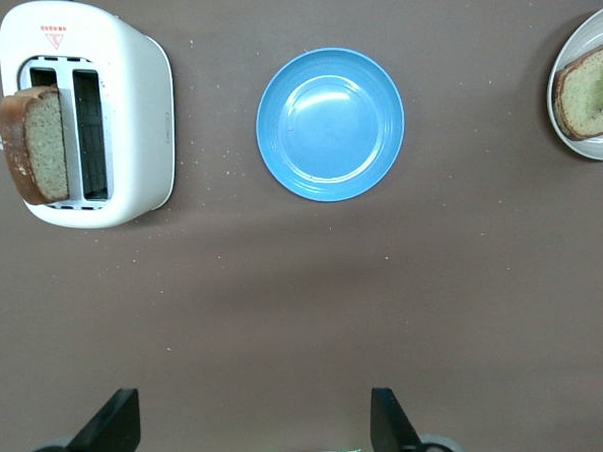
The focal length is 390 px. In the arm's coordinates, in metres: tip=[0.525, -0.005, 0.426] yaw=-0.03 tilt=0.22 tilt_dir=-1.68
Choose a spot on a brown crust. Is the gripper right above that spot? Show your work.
Brown crust: pixel (15, 104)
Where the gripper would land: (279, 201)
Gap right in the image ≈ -0.219 m
Gap up in the image ≈ 0.129 m
Image right, in the arm's axes = (cos(yaw), sin(yaw)) = (cos(-0.03), sin(-0.03)) = (1.000, -0.030)
Image up, in the arm's axes = (-sin(yaw), cos(yaw)) = (0.030, 1.000)
Move = gap right * image right + gap up * image up = -0.219 * (1.000, -0.030) + 0.129 * (0.030, 1.000) = (-0.215, 0.136) m
Target = tip + move = (0.525, -0.005) + (-0.215, 0.136) = (0.310, 0.131) m
Length of the move = sqrt((-0.215)^2 + 0.136^2) = 0.254 m
Lined up (within 0.02 m)? 0.254 >= 0.02, so no
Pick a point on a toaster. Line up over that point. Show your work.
Toaster: pixel (110, 71)
Where the gripper would land: (279, 201)
Gap right in the image ≈ -0.159 m
Gap up in the image ≈ 0.161 m
Image right, in the arm's axes = (cos(yaw), sin(yaw)) = (cos(-0.03), sin(-0.03)) = (1.000, -0.030)
Image up, in the arm's axes = (-sin(yaw), cos(yaw)) = (0.030, 1.000)
Move = gap right * image right + gap up * image up = -0.159 * (1.000, -0.030) + 0.161 * (0.030, 1.000) = (-0.154, 0.166) m
Target = tip + move = (0.525, -0.005) + (-0.154, 0.166) = (0.371, 0.161) m
Length of the move = sqrt((-0.154)^2 + 0.166^2) = 0.226 m
Lined up already (within 0.02 m)? 0.226 >= 0.02, so no
